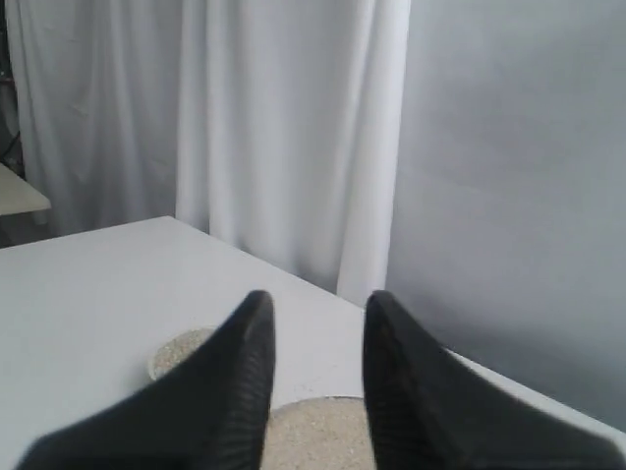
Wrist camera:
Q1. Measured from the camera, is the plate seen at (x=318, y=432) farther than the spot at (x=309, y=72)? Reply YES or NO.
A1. NO

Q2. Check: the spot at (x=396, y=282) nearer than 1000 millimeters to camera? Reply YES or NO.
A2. YES

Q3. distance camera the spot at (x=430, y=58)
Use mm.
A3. 640 millimeters

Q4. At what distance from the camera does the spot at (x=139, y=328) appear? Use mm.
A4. 681 millimeters

